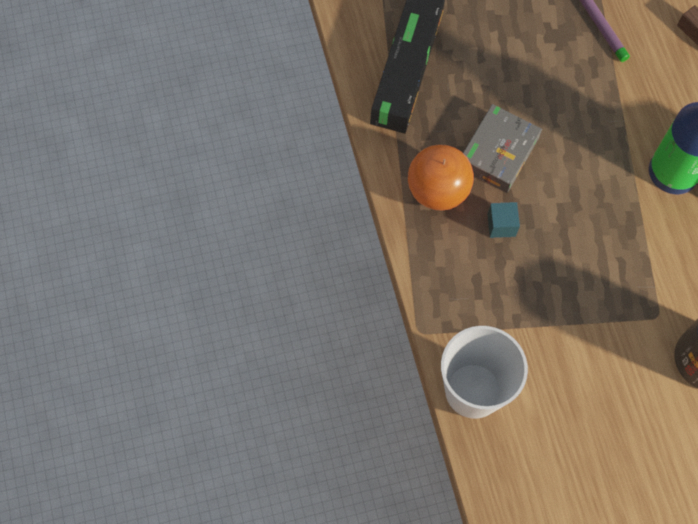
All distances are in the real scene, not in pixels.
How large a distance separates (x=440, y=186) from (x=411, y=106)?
127mm

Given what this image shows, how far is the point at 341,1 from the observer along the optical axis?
4.879ft

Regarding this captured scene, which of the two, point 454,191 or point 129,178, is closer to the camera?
point 454,191

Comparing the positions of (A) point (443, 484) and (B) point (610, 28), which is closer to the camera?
(B) point (610, 28)

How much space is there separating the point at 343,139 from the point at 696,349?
3.365 feet

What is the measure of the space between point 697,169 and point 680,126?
0.069m

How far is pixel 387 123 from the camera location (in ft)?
4.610

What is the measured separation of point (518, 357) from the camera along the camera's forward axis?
122.7cm

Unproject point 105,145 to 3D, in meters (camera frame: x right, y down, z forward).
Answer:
(-0.449, -0.215, 2.121)

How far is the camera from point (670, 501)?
1257 mm

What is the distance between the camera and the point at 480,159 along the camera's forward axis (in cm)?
137.7

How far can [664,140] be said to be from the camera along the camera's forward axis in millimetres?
1345

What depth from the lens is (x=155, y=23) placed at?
7.286 feet

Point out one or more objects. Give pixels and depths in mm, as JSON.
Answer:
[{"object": "block", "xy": [503, 220], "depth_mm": 1343}]

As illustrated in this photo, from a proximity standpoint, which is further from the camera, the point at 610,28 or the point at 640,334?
the point at 610,28

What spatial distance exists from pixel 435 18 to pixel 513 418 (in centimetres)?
50.4

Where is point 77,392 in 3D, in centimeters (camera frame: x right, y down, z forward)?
(-45.8, 22.0, 194.7)

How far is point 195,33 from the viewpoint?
7.266ft
